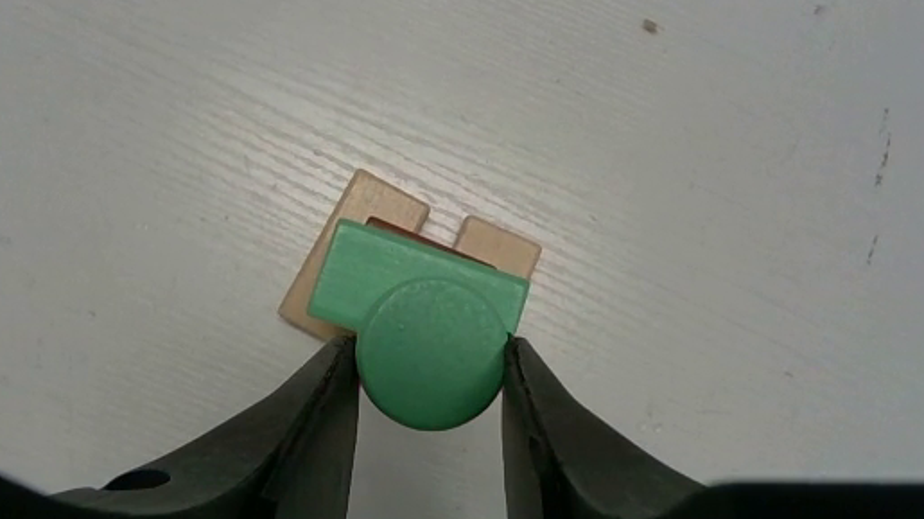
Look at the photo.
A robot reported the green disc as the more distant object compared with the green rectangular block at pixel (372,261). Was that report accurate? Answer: no
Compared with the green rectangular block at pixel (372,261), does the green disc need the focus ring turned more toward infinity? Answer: no
